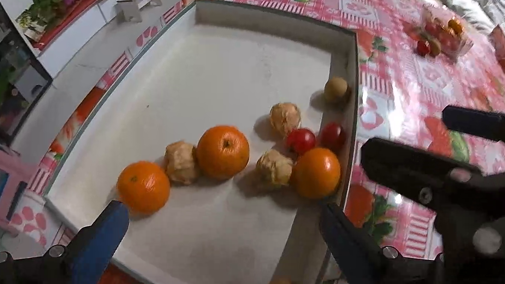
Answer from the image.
If a person described the red fruit at <301, 140> as being to the left of the pale walnut-like fruit at <182, 168> here, did they make an error?
yes

To put the orange at <142, 184> at the image centre by turning the camera, should the camera turn left or right?
left

In an unmirrored copy of the camera image, which side of the pale walnut-like fruit at <182, 168> would the red fruit at <301, 140> appear on: right or left?
right

Which way should the orange at <142, 184> slide to reach the farther side edge of the photo, right or left?
right

